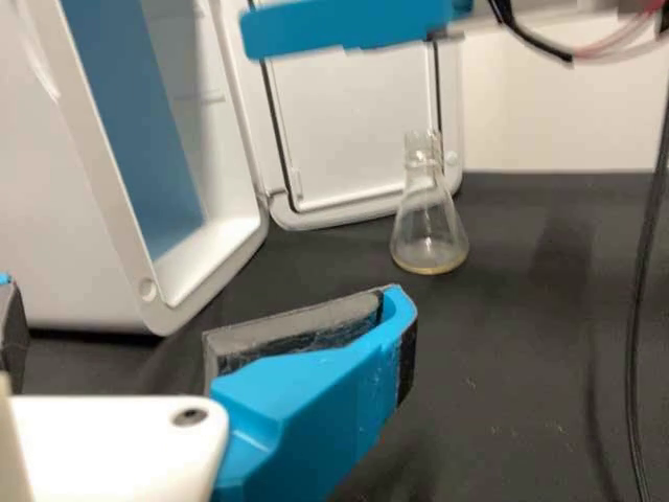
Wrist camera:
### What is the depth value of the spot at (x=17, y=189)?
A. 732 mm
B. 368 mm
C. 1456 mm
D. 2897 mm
B. 368 mm

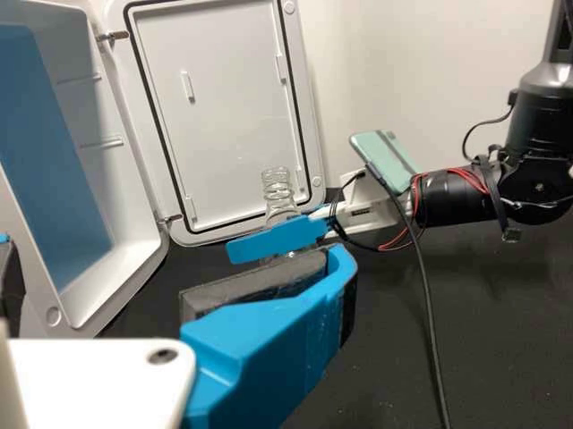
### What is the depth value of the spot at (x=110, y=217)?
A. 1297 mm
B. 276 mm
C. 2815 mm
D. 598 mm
D. 598 mm

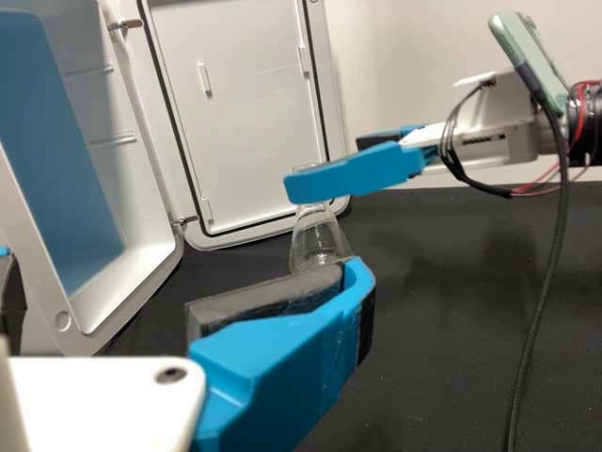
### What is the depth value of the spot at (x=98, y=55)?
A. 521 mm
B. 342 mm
A. 521 mm

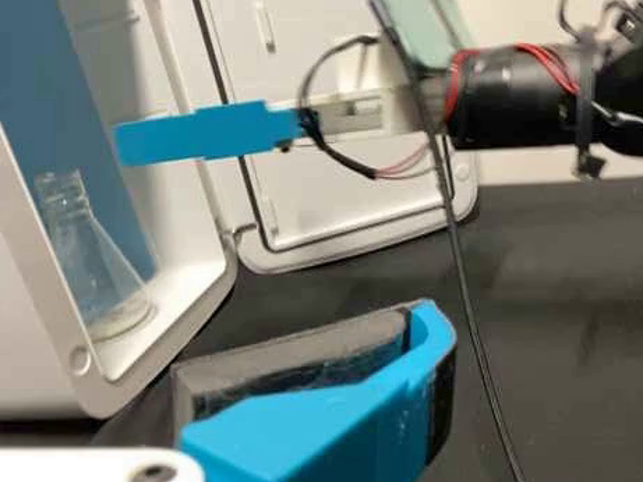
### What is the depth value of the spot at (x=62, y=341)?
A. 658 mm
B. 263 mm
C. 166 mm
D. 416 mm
D. 416 mm

